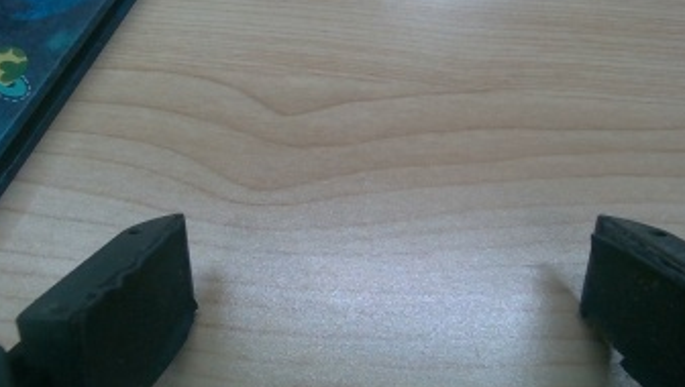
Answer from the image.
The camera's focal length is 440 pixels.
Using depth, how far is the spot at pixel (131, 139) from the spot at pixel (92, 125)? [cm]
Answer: 1.3 centimetres
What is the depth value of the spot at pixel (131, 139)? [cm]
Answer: 12.4 centimetres
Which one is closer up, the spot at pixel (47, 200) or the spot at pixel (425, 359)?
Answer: the spot at pixel (425, 359)
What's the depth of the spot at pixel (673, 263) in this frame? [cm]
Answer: 6.6 centimetres
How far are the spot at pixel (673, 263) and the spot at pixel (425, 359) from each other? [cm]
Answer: 5.0 centimetres
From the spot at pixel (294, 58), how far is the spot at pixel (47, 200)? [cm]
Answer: 7.9 centimetres
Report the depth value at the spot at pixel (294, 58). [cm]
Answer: 13.9 centimetres
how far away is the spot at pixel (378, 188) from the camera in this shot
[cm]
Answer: 11.6 centimetres
